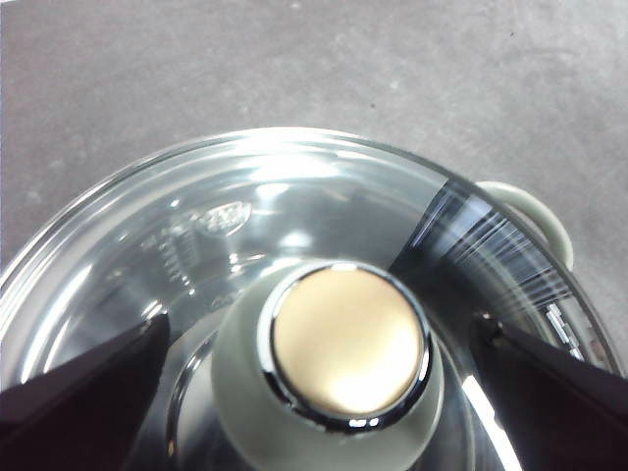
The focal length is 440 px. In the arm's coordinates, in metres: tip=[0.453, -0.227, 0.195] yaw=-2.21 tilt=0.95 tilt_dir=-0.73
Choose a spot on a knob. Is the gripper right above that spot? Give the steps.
Knob: pixel (347, 343)
Going straight down, the gripper lands at: (320, 326)
Gap right in the picture ≈ 0.006 m
Gap up in the picture ≈ -0.011 m
Picture right, in the arm's axes = (cos(yaw), sin(yaw)) = (cos(-2.21), sin(-2.21)) = (-0.597, -0.803)
Picture up, in the arm's axes = (-sin(yaw), cos(yaw)) = (0.803, -0.597)
Move = gap right × picture right + gap up × picture up = 0.006 × (-0.597, -0.803) + (-0.011) × (0.803, -0.597) = (-0.012, 0.002) m
Goal = tip + move = (0.453, -0.227) + (-0.012, 0.002) = (0.441, -0.225) m
Distance to move = √((-0.012)² + 0.002²) = 0.012 m
Lined up (within 0.02 m)? 0.012 < 0.02, so yes
